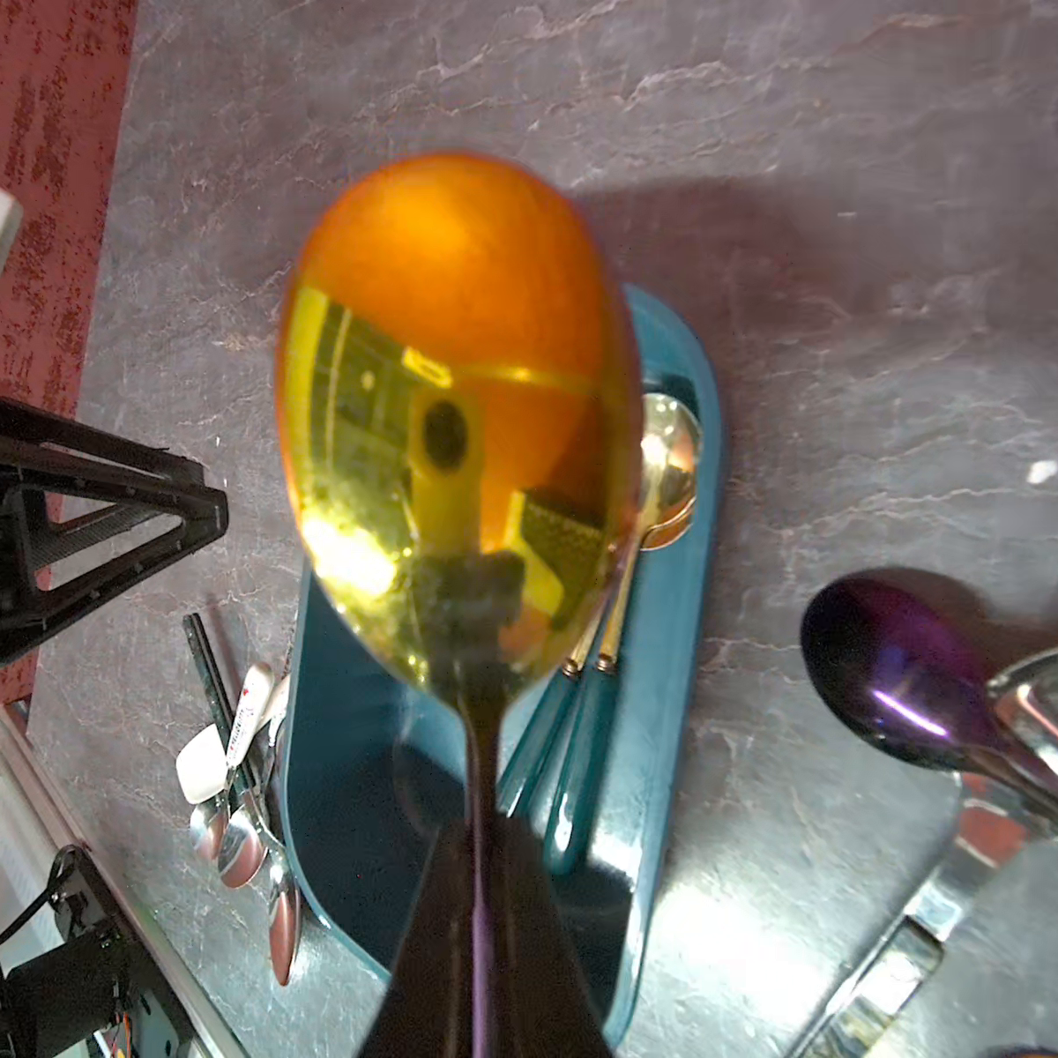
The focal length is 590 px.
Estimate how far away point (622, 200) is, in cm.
25.4
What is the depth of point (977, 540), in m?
0.18
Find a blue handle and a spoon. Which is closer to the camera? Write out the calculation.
Blue handle: at (594, 714), depth ≈ 24.4 cm
Spoon: at (894, 674), depth ≈ 18.0 cm
Compare the depths: 18.0 < 24.4
Closer to the camera: spoon
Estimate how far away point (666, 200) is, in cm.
24.3
